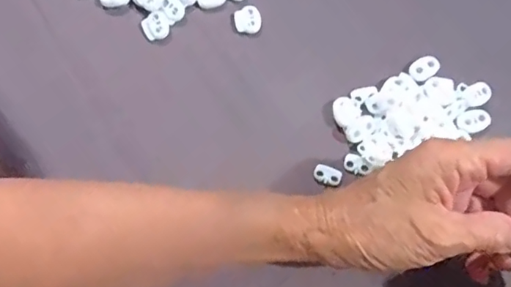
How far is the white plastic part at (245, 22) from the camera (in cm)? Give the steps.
Opposite edges: (249, 5), (249, 35)
Actual span: about 2.3 cm
Span in pixels = 35 - 5 = 30 px
Focal length: about 510 px
Depth = focal length * actual span / span in pixels = 510 * 2.3 / 30 = 39.1 cm
